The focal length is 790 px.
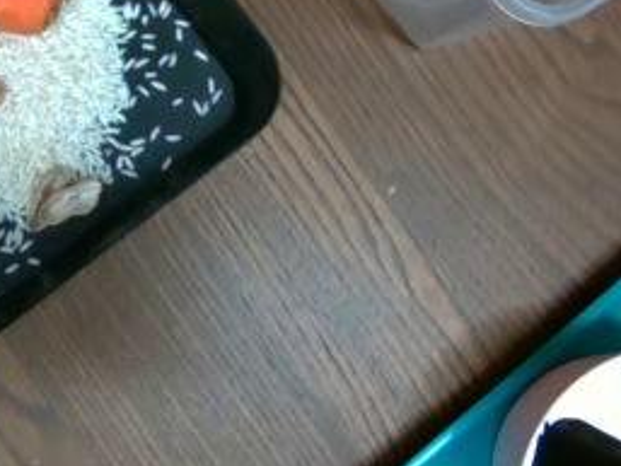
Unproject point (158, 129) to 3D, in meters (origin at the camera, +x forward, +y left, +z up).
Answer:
(0.312, 0.062, 0.042)

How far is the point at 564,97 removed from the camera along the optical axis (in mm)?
360

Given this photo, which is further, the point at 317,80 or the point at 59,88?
the point at 317,80

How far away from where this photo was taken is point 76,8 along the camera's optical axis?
298 mm

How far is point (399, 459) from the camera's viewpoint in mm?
344

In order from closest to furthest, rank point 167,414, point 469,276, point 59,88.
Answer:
1. point 59,88
2. point 167,414
3. point 469,276

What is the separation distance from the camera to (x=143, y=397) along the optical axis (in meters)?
0.316

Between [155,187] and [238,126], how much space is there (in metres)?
0.042

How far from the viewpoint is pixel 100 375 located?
31.2 cm

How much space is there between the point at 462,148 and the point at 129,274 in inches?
5.92

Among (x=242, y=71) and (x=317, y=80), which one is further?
(x=317, y=80)

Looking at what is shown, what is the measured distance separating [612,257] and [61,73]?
24.6 centimetres

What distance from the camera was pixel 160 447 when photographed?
1.045 feet

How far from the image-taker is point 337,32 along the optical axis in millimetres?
334

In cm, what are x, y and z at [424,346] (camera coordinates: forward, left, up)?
(34.6, -4.5, -4.7)

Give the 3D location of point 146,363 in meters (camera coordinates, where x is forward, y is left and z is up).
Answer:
(0.316, 0.067, -0.053)

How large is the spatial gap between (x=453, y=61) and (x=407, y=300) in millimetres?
103

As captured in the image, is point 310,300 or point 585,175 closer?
point 310,300

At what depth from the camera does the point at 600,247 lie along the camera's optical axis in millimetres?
365

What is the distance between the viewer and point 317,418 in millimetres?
335

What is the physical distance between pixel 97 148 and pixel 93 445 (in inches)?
4.70

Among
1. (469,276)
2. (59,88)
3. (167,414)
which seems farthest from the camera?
(469,276)

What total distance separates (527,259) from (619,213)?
4.6 centimetres
